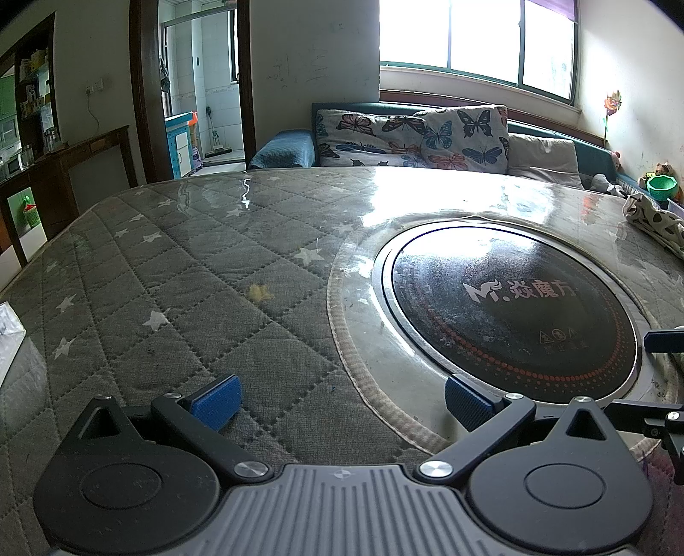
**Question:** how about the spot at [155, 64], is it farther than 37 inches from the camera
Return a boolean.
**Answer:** true

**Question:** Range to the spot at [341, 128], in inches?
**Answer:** The camera is 62.1 inches from the spot at [341, 128].

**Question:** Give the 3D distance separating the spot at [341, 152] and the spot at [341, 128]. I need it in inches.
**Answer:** It's about 7.1 inches.

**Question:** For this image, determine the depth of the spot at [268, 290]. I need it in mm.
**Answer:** Around 222 millimetres.

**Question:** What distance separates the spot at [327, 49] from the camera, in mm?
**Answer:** I'd estimate 1499 millimetres.

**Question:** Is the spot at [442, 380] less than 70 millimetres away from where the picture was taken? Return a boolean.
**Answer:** false

